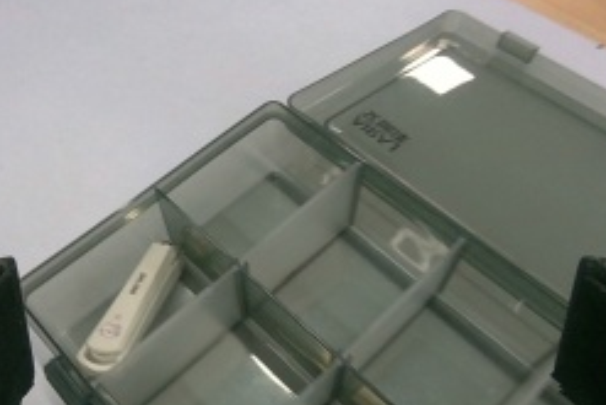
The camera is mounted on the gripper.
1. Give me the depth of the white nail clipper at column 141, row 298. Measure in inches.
Somewhere near 7.5 inches.
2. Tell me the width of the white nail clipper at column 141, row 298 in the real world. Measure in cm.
Maybe 1.5 centimeters.
